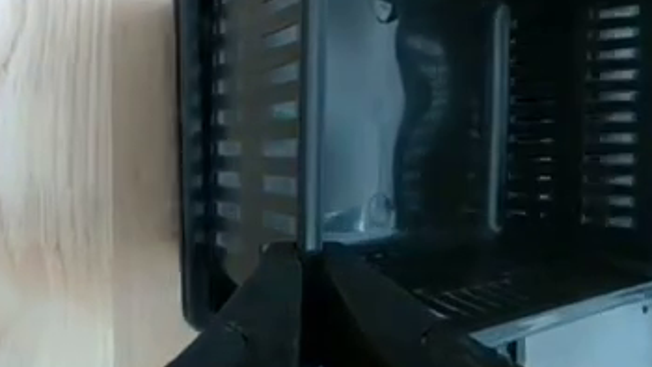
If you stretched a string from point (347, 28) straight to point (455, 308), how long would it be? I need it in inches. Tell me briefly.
The segment joining point (347, 28) and point (455, 308) has a length of 3.7 in.
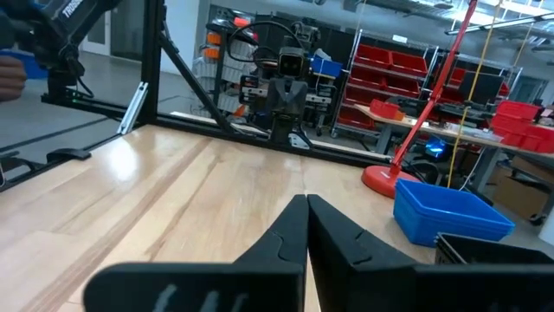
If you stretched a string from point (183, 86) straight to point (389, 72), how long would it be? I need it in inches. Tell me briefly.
The segment joining point (183, 86) and point (389, 72) has a length of 133.1 in.
